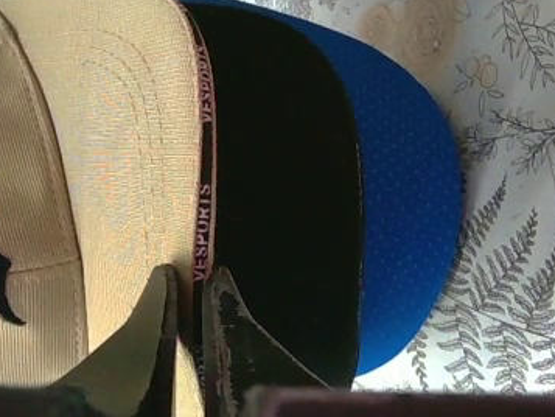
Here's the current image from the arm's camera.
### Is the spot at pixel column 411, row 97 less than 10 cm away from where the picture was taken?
No.

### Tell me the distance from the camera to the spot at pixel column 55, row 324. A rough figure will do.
17 cm.

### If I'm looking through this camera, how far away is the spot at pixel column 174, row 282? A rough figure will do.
13 cm.

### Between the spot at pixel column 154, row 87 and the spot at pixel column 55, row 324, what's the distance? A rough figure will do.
7 cm.

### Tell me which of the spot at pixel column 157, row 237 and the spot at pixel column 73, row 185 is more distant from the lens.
The spot at pixel column 73, row 185.

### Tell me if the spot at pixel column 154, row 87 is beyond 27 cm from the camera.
No.

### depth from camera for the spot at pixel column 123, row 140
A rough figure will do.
15 cm.

